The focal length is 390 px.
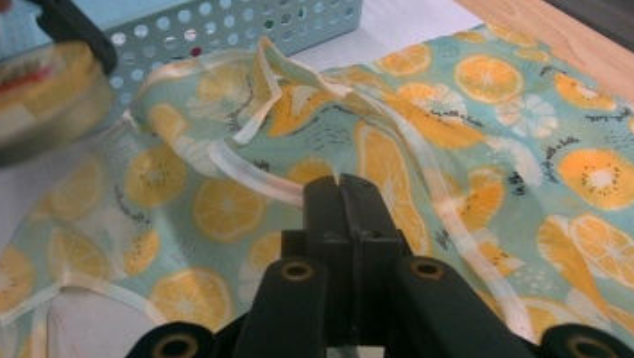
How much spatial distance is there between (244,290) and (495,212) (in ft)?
0.533

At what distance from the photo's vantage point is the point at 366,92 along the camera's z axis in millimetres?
299

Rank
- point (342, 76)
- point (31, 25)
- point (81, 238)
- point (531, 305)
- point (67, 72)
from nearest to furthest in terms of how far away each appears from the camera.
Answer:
point (67, 72) < point (531, 305) < point (81, 238) < point (342, 76) < point (31, 25)

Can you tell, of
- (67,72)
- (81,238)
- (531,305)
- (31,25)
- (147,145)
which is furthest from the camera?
(31,25)

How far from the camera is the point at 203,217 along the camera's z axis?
0.249 m

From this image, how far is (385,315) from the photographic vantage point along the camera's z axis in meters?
0.082

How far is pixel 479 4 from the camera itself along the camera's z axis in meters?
0.404

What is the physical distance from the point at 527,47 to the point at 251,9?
22.9 cm

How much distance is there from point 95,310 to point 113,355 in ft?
0.096

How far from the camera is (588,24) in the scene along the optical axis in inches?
53.59

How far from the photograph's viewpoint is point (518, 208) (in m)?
0.250

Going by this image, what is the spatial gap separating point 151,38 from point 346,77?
146 millimetres

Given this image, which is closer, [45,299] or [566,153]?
[45,299]

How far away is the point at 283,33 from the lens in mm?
310

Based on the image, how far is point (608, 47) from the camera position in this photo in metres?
0.367

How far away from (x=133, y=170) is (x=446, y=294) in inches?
9.51

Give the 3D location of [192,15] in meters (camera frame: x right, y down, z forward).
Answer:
(-0.083, -0.110, 0.258)

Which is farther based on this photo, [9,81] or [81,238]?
[81,238]

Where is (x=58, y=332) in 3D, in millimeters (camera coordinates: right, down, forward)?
(-146, 86, 211)

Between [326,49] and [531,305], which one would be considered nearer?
[531,305]

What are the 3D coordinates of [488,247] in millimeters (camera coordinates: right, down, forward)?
(102, 41, 235)

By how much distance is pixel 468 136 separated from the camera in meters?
0.281

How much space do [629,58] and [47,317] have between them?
49.4 centimetres
